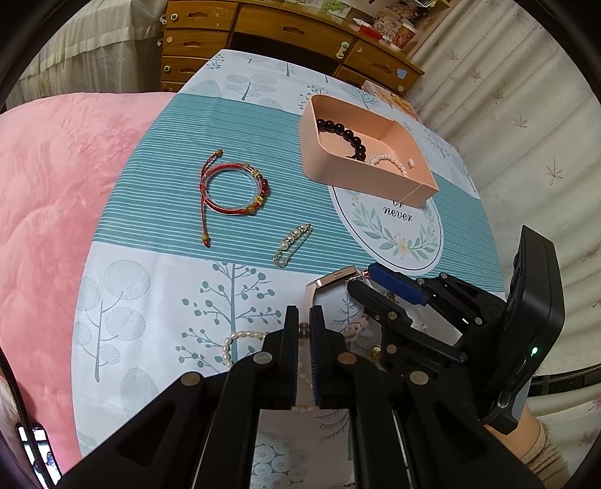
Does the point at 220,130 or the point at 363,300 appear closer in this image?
the point at 363,300

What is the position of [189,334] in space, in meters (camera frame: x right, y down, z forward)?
(-0.083, 0.059, 0.152)

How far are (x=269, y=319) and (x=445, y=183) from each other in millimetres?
419

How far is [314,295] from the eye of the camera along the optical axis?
0.644ft

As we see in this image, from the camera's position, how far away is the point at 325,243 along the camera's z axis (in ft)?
0.726

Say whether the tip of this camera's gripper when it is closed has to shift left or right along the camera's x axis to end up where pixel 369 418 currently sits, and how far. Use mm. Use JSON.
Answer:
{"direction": "right", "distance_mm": 19}

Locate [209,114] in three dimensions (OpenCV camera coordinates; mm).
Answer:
(-111, -175, 233)

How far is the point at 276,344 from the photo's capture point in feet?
0.288

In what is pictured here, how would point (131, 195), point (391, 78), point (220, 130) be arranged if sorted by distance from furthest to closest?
1. point (391, 78)
2. point (220, 130)
3. point (131, 195)

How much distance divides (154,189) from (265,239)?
0.118 meters

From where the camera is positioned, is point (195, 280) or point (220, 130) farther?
point (220, 130)

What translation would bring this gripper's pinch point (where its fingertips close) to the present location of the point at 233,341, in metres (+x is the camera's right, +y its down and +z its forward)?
(-0.050, 0.031, 0.032)

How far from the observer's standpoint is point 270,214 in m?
0.212

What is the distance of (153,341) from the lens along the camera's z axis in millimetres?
139

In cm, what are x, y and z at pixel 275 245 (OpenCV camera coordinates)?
(-2.1, -0.9, 20.3)

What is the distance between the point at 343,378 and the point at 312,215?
0.178 metres

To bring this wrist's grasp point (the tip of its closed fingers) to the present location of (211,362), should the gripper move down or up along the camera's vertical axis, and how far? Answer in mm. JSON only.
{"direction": "down", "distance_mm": 45}

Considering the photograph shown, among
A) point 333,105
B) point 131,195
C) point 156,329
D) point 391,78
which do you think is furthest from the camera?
point 391,78

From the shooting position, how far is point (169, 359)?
14.0 cm

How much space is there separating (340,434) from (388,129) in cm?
40.3

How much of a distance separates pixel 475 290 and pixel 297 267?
16.3 cm

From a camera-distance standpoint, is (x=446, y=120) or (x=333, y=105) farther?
(x=446, y=120)

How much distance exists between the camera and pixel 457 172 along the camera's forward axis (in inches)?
17.08

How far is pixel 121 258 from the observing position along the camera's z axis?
14.9 centimetres

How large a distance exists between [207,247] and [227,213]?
0.117 ft

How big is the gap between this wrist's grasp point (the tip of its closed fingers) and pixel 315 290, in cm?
6.7

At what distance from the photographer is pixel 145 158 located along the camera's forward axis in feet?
0.608
